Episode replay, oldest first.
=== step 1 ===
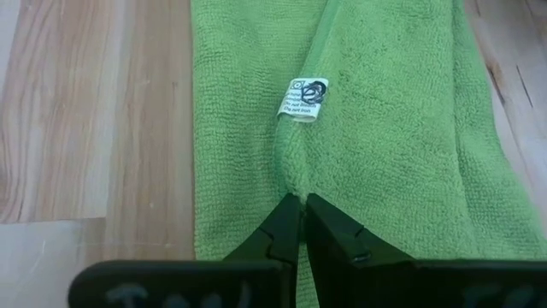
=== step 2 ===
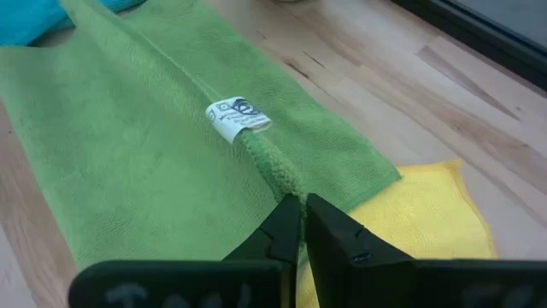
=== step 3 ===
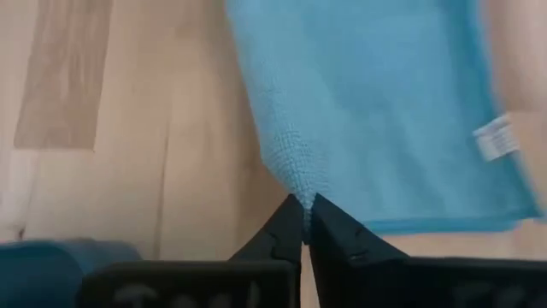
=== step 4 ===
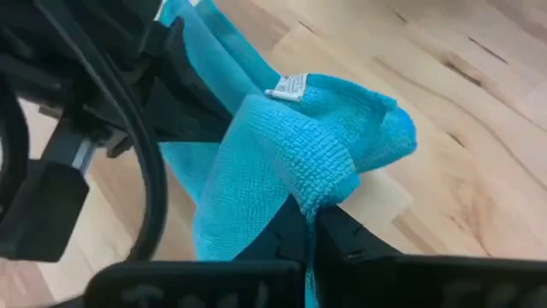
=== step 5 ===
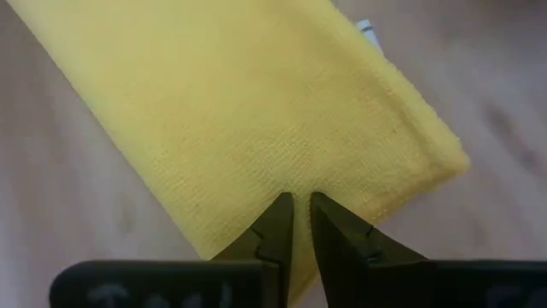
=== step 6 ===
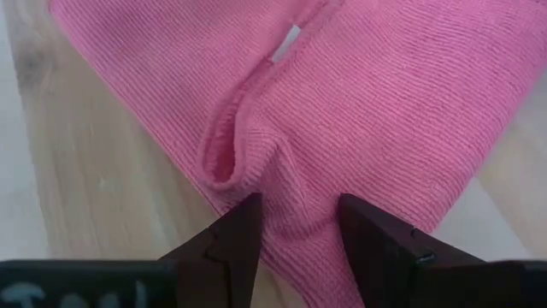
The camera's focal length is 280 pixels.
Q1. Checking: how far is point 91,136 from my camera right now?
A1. Roughly 12.5cm.

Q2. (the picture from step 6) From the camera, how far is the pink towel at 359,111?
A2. Roughly 11.7cm.

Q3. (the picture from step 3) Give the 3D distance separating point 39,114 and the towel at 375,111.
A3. Roughly 21.1cm.

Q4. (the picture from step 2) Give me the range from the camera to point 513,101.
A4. Roughly 24.0cm.

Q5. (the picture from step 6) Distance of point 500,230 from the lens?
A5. Roughly 11.4cm.

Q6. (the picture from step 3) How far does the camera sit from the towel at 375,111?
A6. Roughly 18.4cm.

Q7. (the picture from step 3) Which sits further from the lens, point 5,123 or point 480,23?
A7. Point 480,23.

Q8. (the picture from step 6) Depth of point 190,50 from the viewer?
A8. Roughly 13.0cm.

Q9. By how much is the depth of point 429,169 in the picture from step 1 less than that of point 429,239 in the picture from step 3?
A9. 3.9cm.

